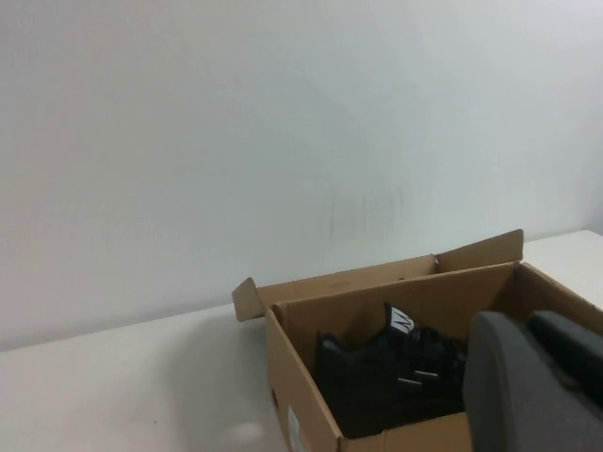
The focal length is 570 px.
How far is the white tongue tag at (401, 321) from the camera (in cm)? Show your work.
True size ≈ 2.7 cm
Edges: (390, 316), (413, 327)
Apparent size = √((413 - 390)² + (327 - 316)²) = 25 px
Depth = focal length × true size / apparent size = 570 × 2.7 / 25 = 61.6 cm
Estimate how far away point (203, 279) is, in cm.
84.0
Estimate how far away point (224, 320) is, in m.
0.823
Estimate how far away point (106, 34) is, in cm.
65.6
